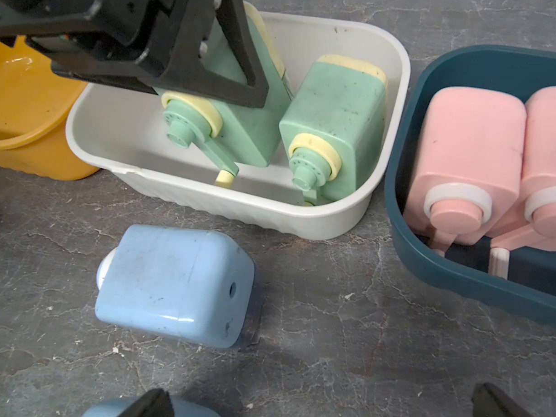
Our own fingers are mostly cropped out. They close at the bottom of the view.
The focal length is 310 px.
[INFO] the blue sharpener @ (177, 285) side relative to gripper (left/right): Left
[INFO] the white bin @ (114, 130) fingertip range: 0.286 m
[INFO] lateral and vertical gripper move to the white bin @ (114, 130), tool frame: Left: 0.182 m / up: 0.047 m
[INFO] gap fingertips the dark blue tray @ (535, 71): 0.256 m
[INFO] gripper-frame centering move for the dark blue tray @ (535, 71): Right: 0.154 m / up: 0.090 m
